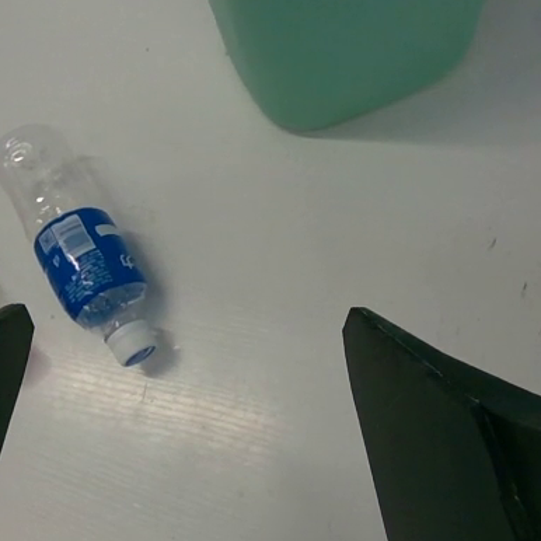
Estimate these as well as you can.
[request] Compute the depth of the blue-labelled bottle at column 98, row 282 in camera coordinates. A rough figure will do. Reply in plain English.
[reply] 38 centimetres.
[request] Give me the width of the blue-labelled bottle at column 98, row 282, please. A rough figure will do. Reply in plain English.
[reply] It's about 6 centimetres across.
